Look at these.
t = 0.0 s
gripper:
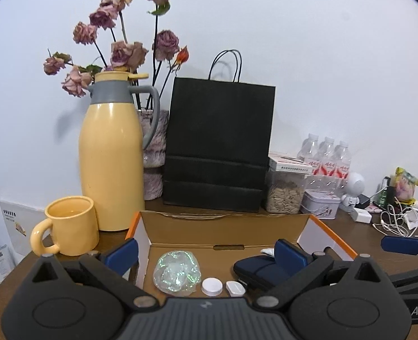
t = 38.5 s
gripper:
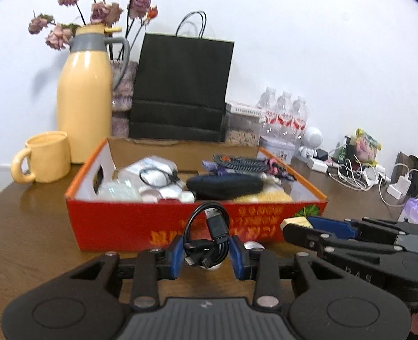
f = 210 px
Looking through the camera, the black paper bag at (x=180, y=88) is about 0.535 m away.
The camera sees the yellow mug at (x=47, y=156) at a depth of 0.295 m.
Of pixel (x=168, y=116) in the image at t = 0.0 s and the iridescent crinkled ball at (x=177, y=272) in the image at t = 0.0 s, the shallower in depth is the iridescent crinkled ball at (x=177, y=272) in the image at t = 0.0 s.
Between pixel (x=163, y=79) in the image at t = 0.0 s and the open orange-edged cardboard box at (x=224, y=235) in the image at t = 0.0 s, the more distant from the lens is pixel (x=163, y=79) in the image at t = 0.0 s.
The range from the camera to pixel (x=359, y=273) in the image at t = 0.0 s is 0.069 m.
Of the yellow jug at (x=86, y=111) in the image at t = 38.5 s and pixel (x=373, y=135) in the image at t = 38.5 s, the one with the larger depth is pixel (x=373, y=135) in the image at t = 38.5 s.
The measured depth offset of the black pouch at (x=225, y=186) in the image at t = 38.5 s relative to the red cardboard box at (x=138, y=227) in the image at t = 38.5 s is 0.064 m.
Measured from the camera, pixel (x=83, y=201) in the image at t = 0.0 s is 0.341 m away.
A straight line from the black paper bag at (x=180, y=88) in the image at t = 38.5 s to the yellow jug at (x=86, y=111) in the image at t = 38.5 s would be 0.260 m long.
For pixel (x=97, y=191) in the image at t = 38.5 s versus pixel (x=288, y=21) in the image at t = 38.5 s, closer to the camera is pixel (x=97, y=191) in the image at t = 38.5 s.
